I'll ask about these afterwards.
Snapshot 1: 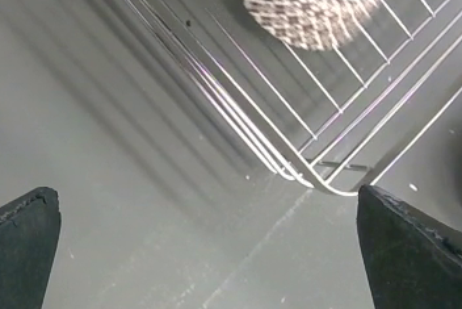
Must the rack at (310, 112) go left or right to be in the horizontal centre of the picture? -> left
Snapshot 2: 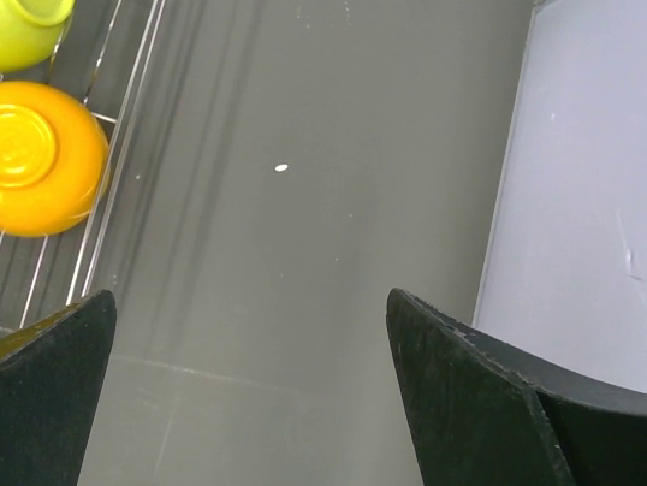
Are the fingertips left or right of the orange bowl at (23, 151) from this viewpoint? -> right
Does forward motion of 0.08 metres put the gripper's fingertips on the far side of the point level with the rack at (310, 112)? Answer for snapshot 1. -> nope
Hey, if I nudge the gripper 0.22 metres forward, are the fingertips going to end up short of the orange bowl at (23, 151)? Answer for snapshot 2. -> nope
